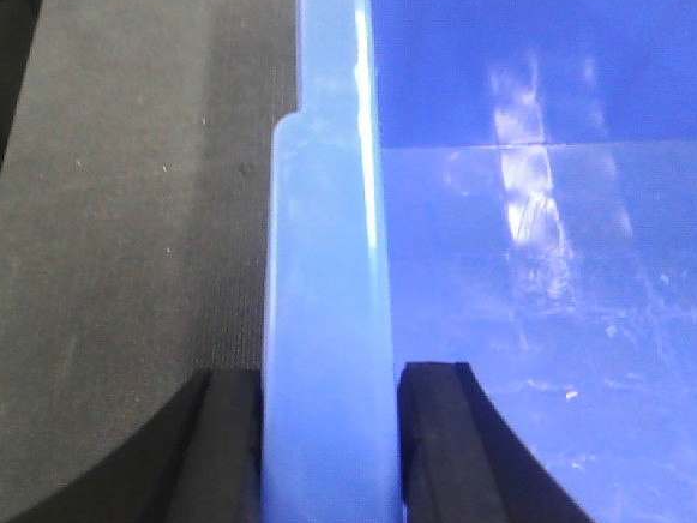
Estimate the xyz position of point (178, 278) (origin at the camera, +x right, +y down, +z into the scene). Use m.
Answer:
(-0.092, 0.009, 0.319)

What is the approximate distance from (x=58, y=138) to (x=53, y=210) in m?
0.050

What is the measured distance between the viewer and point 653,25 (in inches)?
10.02

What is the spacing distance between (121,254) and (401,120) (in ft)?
0.554

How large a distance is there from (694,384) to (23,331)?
327mm

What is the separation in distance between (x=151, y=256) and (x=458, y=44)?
0.635 ft

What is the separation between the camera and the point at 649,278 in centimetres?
29.3

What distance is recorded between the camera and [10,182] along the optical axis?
343 millimetres

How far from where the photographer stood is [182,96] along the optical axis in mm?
366

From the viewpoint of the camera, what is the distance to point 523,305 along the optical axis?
284mm

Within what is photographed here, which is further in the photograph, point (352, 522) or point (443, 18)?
point (443, 18)

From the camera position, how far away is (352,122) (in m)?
0.118

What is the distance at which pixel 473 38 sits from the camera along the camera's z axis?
0.815 feet

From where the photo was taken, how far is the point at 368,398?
0.093m

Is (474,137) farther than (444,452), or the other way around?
(474,137)

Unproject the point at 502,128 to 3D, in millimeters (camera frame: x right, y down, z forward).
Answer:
(79, -69, 309)

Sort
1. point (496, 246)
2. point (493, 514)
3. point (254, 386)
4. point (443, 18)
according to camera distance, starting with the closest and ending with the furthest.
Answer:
point (493, 514) → point (254, 386) → point (443, 18) → point (496, 246)

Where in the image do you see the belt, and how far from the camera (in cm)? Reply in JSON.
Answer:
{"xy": [108, 233], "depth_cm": 33.1}
